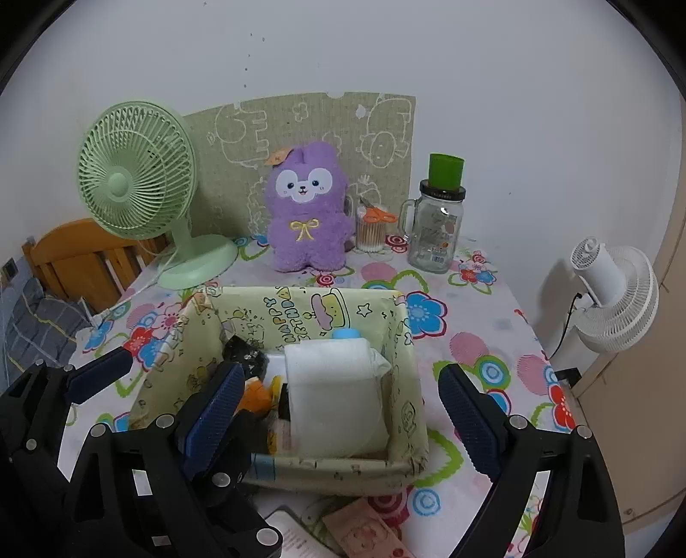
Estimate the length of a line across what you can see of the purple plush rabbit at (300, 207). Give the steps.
Actual span ≈ 12.5 cm
Opposite edges: (267, 210), (344, 205)
Span in pixels = √((344 − 267)² + (210 − 205)²) = 77 px
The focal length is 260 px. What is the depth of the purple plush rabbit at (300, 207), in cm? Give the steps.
Depth = focal length × actual span / span in pixels = 260 × 12.5 / 77 = 42.2 cm
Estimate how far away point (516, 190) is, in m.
0.446
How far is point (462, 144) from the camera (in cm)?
40.4
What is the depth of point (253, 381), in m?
0.185
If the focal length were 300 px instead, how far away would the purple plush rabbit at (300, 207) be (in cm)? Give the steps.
Depth = focal length × actual span / span in pixels = 300 × 12.5 / 77 = 48.7 cm
